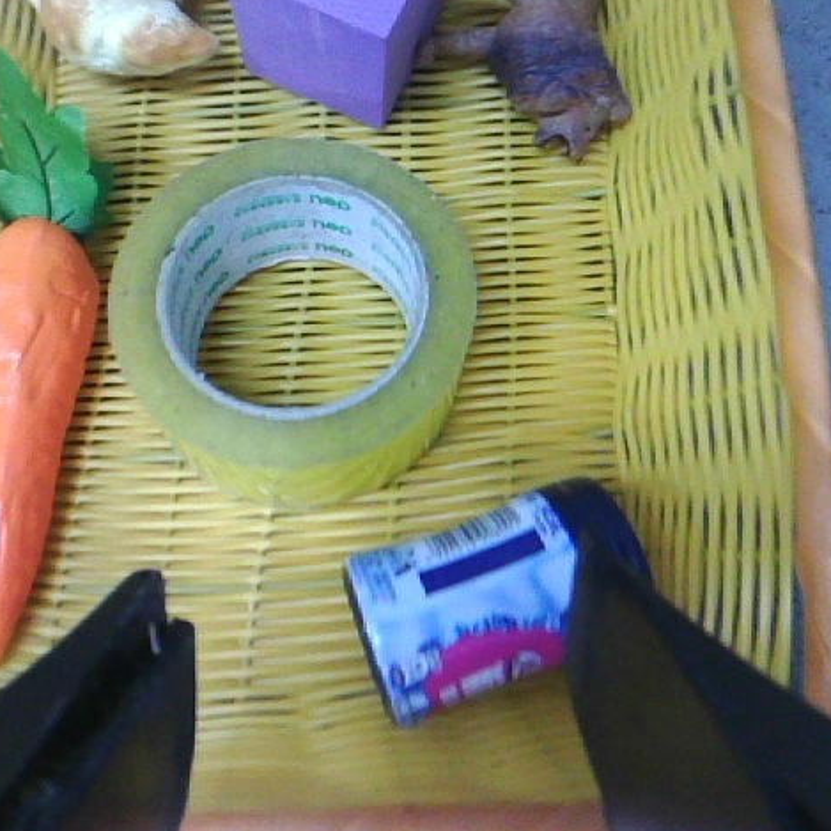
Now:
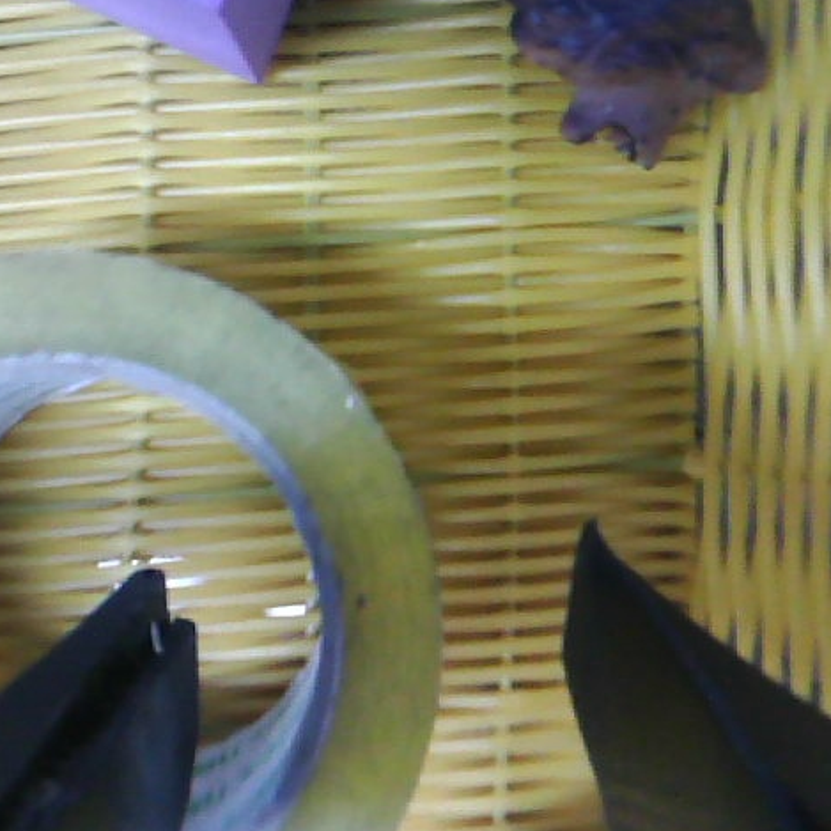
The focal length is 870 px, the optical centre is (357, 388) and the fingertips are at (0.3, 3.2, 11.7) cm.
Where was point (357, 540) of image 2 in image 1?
[435, 252]
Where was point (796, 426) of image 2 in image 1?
[656, 258]
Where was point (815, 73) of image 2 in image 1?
[651, 107]
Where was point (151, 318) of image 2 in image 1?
[344, 162]
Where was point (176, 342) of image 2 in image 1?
[355, 172]
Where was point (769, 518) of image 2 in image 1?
[650, 316]
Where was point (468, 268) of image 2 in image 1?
[488, 215]
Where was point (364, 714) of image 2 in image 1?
[438, 324]
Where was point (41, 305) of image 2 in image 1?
[296, 155]
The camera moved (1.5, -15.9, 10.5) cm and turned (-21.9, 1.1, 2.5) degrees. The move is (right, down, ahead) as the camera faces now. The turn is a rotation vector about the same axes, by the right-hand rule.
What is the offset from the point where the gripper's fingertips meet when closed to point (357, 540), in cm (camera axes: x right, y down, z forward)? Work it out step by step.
Match in image 1: (435, 252)
Lens distortion: small
Corrected for the turn = (435, 252) rotated by (21.9, -1.1, -2.5) degrees = (413, -133)
Parallax in y = -133 − 540 = -673 px
Pixels from centre = -133 − 388 = -521 px
Depth = (focal length × move down − pixels from centre × move ahead) ÷ parallax = (870 × (-15.9) − (-521) × 10.5) ÷ (-673) = (-13833 − (-5470.5)) ÷ (-673) = -8362.5 ÷ (-673) = 12.4 cm
Right of the camera = (x − centre x) × depth ÷ focal length = (357 − 357) × 12.4 ÷ 870 = 0.0 cm
Down from the camera = (y − centre y) × depth ÷ focal length = (540 − 388) × 12.4 ÷ 870 = 2.2 cm
Offset = (right, down, depth) − fingertips = (0.0, 2.2, 12.4) − (0.3, 3.2, 11.7) = (-0.3, -1.0, 0.7) cm
Is that point where the fingertips would close? maybe
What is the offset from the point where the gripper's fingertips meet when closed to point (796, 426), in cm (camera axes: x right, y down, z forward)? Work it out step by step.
Match in image 1: (656, 258)
Lens distortion: small
Corrected for the turn = (656, 258) rotated by (21.9, -1.1, -2.5) degrees = (666, -135)
Parallax in y = -135 − 426 = -561 px
Pixels from centre = -135 − 388 = -523 px
Depth = (focal length × move down − pixels from centre × move ahead) ÷ parallax = (870 × (-15.9) − (-523) × 10.5) ÷ (-561) = (-13833 − (-5491.5)) ÷ (-561) = -8341.5 ÷ (-561) = 14.9 cm
Right of the camera = (x − centre x) × depth ÷ focal length = (796 − 357) × 14.9 ÷ 870 = 7.5 cm
Down from the camera = (y − centre y) × depth ÷ focal length = (426 − 388) × 14.9 ÷ 870 = 0.7 cm
Offset = (right, down, depth) − fingertips = (7.5, 0.7, 14.9) − (0.3, 3.2, 11.7) = (7.2, -2.5, 3.2) cm
Is that point where the fingertips would close? no
